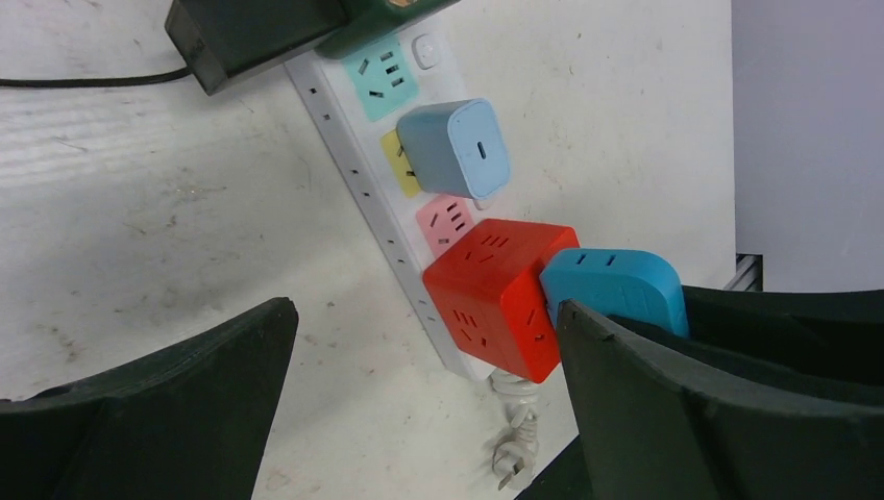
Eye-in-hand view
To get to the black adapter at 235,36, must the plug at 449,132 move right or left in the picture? left
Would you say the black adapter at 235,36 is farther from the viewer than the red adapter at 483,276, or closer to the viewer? closer
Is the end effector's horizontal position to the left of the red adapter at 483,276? yes
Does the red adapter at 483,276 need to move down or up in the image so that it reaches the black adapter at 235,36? up
